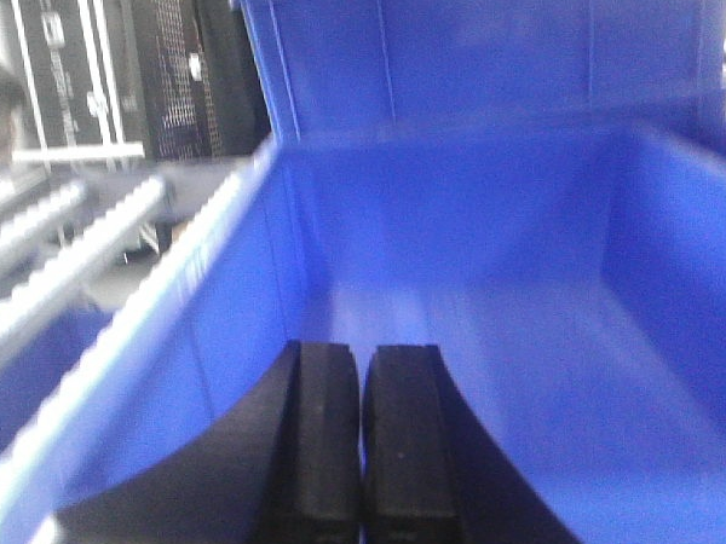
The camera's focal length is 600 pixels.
Identify the one closer to the camera: point (x=39, y=325) or point (x=686, y=127). Return JSON. -> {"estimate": "point (x=686, y=127)"}
Is point (x=594, y=81) out past 910 millimetres from the camera? Return JSON. -> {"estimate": false}
Depth reading at point (x=368, y=524) (mm)? Return JSON. -> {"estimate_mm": 80}
From the camera's point of view, is point (x=289, y=416) more than 40 millimetres away? Return JSON. -> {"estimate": true}
Distance of point (x=594, y=81) relative to point (x=76, y=201) (mm)? Return JSON. -> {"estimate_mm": 828}
